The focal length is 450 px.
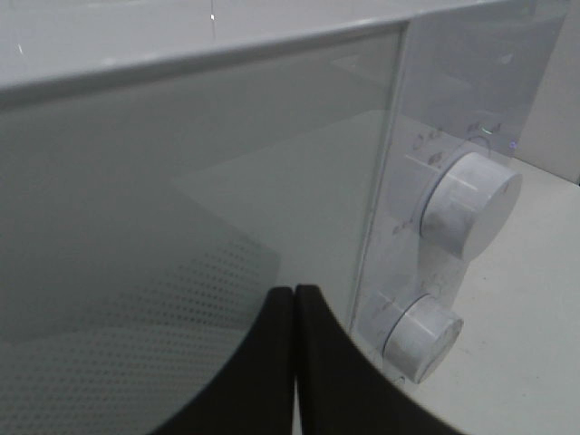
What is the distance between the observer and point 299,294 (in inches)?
4.35

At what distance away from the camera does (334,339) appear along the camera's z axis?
3.51 inches

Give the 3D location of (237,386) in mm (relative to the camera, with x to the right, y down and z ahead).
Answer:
(-8, 31, 74)

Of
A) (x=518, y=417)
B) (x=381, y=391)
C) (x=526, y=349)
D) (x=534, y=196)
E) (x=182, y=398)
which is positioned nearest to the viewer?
(x=381, y=391)

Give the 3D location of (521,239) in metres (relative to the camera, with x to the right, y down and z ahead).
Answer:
(0.228, 0.041, 0.441)

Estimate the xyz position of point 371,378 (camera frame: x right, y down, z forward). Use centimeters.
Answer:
(1.4, 3.0, 7.6)

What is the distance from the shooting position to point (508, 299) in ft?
1.231

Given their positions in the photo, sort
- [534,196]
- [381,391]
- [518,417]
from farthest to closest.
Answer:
1. [534,196]
2. [518,417]
3. [381,391]

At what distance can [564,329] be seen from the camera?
353 mm

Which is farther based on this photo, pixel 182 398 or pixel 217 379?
pixel 182 398

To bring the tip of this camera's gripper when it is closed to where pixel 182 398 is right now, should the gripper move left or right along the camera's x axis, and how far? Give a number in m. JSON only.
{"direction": "left", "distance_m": 0.028}

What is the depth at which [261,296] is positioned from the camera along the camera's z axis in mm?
127

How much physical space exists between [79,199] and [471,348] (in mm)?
327

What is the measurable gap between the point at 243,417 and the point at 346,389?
0.018 metres

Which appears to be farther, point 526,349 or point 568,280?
point 568,280

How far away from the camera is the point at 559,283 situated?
0.395 meters

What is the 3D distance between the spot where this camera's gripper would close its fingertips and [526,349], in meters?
0.290

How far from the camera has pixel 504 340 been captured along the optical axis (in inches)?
13.44

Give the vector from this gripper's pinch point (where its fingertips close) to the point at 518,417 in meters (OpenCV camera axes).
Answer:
(0.149, 0.110, 0.171)

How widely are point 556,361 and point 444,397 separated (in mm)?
97

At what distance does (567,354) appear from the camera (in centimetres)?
33.4

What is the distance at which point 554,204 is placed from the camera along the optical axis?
1.627 ft

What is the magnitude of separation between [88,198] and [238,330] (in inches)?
2.51

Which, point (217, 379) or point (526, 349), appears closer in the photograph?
point (217, 379)

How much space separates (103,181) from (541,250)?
0.447m

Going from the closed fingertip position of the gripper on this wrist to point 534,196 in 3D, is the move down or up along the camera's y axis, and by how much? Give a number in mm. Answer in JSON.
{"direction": "up", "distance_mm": 34}

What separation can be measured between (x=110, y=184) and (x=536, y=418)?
0.321 meters
